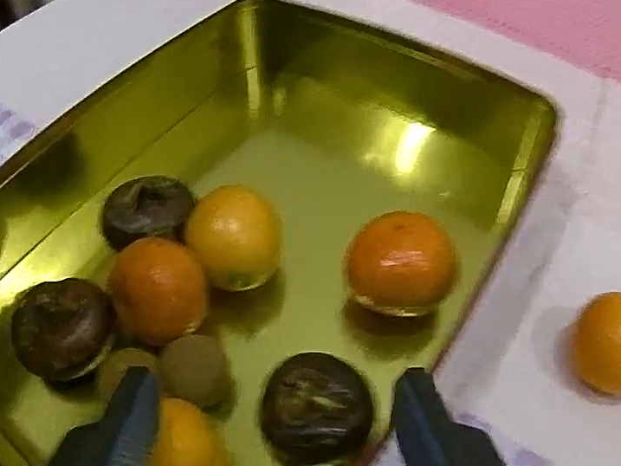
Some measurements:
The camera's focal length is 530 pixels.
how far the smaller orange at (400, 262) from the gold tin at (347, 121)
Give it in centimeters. ~11.1 cm
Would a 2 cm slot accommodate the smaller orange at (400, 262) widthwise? no
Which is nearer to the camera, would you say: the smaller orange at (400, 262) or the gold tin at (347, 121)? the smaller orange
